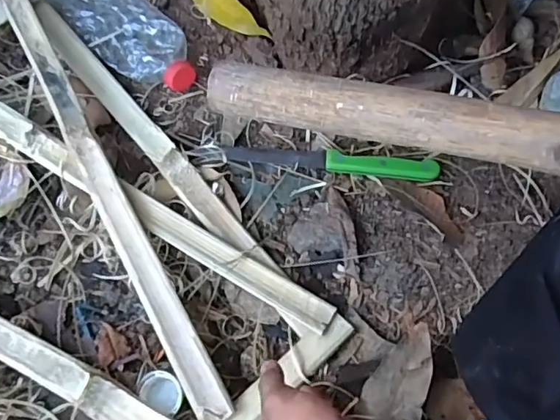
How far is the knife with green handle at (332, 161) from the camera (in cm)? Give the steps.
Edge pixels: (197, 148), (441, 172)
Physical span: about 25.1 cm
Apparent span = sqrt((441 - 197)^2 + (172 - 148)^2) = 245 px
Focal length: about 550 px
Depth = focal length * physical span / apparent span = 550 * 25.1 / 245 = 56.3 cm
